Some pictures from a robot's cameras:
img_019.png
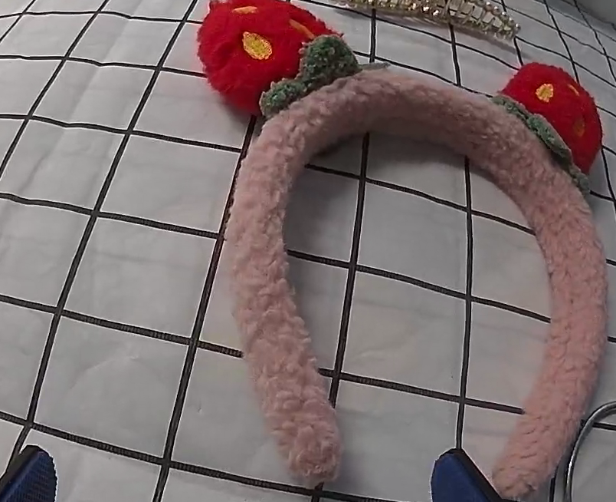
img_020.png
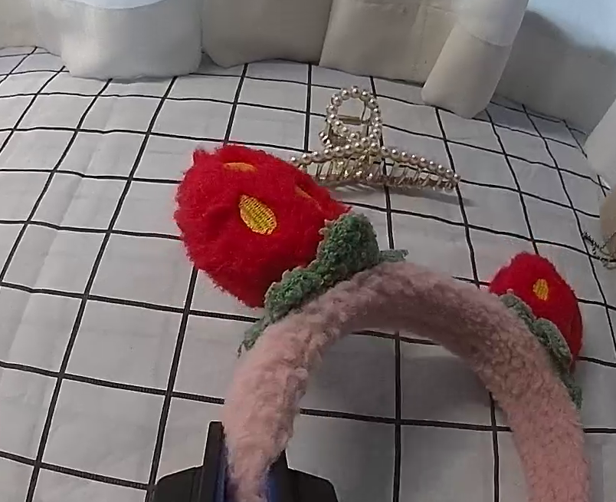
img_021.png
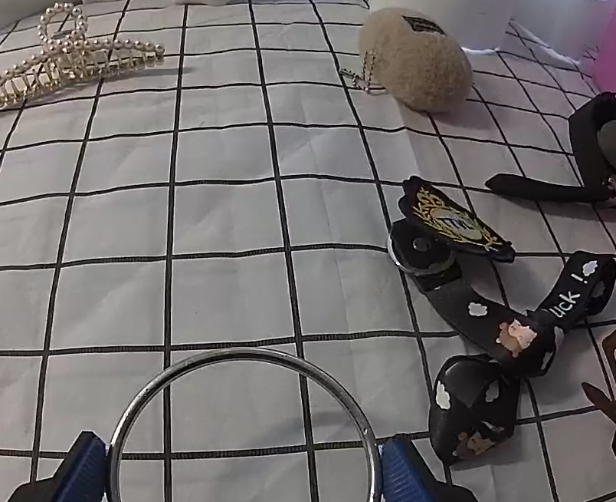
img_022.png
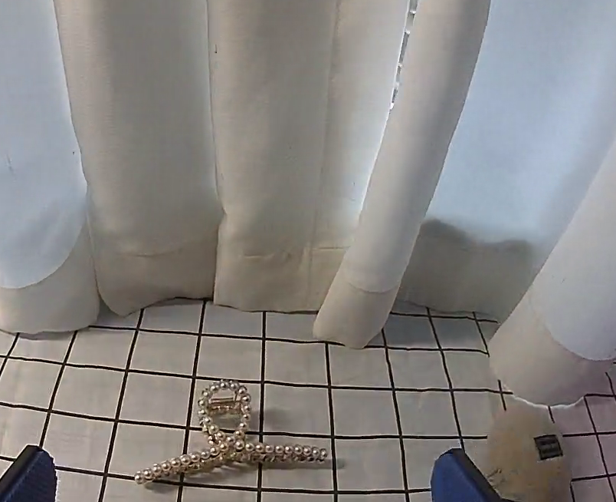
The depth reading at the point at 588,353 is 289 millimetres.
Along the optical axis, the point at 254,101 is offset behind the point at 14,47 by 57 millimetres.
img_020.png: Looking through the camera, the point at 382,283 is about 140 millimetres away.
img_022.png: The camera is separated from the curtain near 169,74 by 221 millimetres.
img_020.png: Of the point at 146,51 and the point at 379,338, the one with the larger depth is the point at 146,51.
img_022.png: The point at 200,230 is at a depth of 304 millimetres.
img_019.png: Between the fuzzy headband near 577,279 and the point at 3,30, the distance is 297 millimetres.
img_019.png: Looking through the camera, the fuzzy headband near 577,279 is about 165 millimetres away.
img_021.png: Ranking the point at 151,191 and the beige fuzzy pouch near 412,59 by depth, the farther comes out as the beige fuzzy pouch near 412,59.
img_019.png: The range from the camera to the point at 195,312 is 147 millimetres.
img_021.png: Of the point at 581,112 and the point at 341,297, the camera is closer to the point at 341,297.
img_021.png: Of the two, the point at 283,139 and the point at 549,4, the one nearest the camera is the point at 283,139.
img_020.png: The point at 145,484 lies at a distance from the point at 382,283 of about 111 millimetres.
